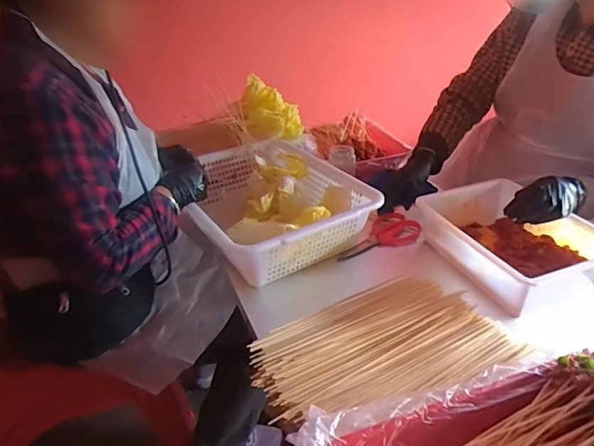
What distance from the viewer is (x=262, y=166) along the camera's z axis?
3.400 ft

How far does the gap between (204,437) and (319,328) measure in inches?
20.97

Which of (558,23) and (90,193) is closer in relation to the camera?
(90,193)

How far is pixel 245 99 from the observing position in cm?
122.2

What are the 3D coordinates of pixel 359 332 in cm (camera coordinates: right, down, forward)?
(10.1, 17.6, 69.9)

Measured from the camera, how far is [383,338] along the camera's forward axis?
0.680m

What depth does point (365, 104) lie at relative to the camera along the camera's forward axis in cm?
244.8

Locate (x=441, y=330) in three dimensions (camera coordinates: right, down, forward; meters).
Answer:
(0.230, 0.170, 0.685)

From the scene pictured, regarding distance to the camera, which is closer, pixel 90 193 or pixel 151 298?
pixel 90 193

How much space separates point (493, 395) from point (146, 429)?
0.837m

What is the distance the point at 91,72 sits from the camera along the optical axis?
0.774m

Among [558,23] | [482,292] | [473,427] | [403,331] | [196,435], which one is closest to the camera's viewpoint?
[473,427]

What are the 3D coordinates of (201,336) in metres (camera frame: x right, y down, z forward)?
(-0.184, 0.221, 0.857)

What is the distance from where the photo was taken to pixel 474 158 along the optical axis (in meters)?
1.150

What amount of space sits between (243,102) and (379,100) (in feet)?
4.808

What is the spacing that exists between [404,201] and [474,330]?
389 millimetres

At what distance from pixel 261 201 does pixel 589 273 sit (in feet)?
2.060

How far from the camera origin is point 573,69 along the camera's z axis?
939 millimetres

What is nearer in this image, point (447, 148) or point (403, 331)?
point (403, 331)

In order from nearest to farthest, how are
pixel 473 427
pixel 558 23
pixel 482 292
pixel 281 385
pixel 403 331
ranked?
pixel 473 427
pixel 281 385
pixel 403 331
pixel 482 292
pixel 558 23

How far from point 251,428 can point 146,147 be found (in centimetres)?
71.1

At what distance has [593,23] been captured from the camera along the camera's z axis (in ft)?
2.982

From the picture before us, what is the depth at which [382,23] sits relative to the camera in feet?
7.392
